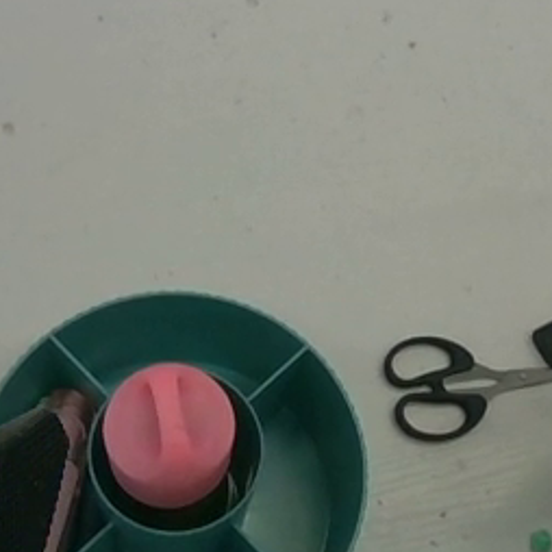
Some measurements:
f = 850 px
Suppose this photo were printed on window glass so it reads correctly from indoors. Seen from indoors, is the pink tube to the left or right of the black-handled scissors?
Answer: left
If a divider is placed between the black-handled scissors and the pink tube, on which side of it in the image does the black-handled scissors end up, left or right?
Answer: right
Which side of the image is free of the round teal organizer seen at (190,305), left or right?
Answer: right
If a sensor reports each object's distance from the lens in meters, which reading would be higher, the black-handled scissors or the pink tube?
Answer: the black-handled scissors
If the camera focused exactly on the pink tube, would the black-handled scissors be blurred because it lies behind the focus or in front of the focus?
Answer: behind the focus
